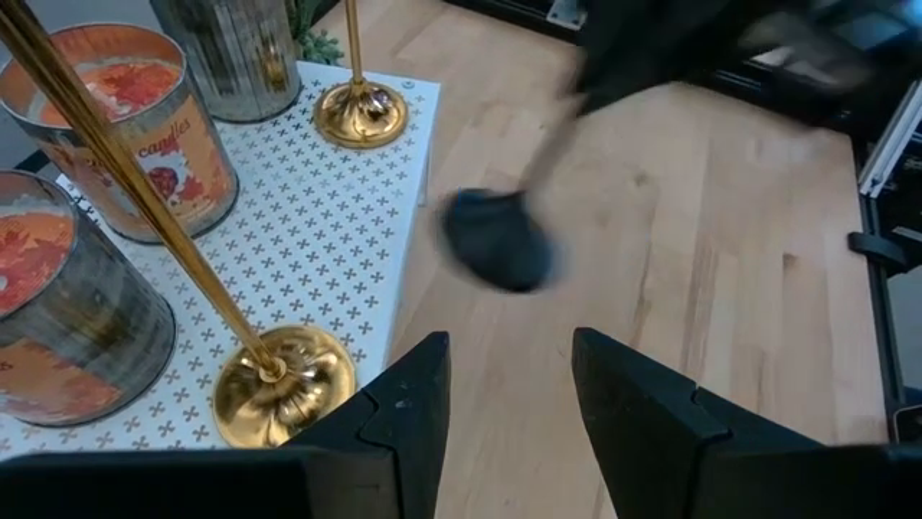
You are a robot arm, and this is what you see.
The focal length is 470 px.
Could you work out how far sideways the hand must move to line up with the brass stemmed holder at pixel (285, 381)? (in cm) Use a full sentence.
Laterally, the brass stemmed holder at pixel (285, 381) lies away from the gripper tips by 9.3 centimetres to the left.
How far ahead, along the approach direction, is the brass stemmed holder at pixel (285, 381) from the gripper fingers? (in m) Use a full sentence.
In the pointing direction, the distance still to close between the jaws and the brass stemmed holder at pixel (285, 381) is 0.087 metres.
